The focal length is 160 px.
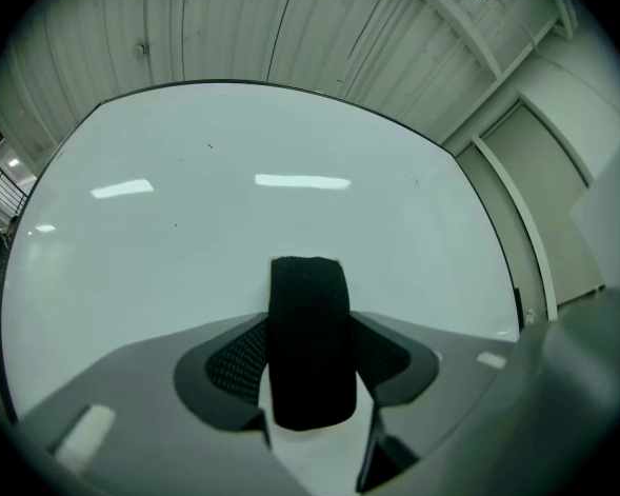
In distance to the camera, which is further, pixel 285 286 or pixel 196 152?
pixel 196 152

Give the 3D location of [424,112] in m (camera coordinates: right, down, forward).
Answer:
(1.161, -1.353, 1.061)

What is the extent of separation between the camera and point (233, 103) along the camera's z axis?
0.18m

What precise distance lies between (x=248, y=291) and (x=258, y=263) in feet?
0.07

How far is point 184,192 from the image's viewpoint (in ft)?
0.38

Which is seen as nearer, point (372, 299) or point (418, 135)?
point (372, 299)

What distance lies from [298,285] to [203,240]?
0.270 ft

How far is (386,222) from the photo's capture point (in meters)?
0.17

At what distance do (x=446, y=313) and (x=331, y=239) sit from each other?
7.04 inches

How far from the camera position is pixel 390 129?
292 millimetres

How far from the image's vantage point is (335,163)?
0.18 metres

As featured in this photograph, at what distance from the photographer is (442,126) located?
3.826 ft

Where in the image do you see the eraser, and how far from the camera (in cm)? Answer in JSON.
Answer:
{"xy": [308, 342], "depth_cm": 8.7}

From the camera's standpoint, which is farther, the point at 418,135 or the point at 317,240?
the point at 418,135

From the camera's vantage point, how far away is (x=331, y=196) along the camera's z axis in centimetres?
16.3

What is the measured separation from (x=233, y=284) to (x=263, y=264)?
0.088ft

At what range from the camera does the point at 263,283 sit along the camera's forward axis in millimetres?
114

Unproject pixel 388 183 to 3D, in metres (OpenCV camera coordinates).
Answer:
(0.114, -0.092, 0.204)
